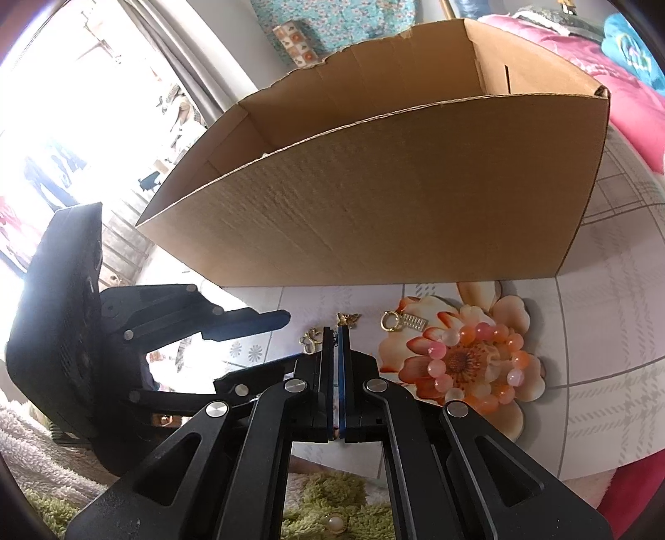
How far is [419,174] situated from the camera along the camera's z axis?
0.076 m

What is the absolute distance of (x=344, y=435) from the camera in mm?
67

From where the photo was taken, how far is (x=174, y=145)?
1.436m

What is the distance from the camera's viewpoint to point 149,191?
1.856 meters

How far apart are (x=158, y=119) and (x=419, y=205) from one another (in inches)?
102.38

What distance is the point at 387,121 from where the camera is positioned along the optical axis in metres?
0.060

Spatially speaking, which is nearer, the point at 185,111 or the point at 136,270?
the point at 185,111

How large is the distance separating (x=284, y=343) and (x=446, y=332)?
110 mm

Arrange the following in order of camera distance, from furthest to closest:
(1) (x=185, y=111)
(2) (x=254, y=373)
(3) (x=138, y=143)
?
1. (3) (x=138, y=143)
2. (1) (x=185, y=111)
3. (2) (x=254, y=373)

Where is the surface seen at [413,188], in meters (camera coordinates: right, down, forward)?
(0.025, -0.029, 0.082)

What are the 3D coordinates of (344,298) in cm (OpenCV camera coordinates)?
(0.3, 1.7, 17.2)

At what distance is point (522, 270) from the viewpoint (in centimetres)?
11.2

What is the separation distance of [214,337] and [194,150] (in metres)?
0.200

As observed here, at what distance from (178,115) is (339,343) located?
7.100ft

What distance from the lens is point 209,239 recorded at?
14.7 cm

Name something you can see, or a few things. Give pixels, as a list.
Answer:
- desk [603, 332]

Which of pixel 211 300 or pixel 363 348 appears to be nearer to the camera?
pixel 363 348

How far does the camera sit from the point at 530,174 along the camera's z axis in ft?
0.202
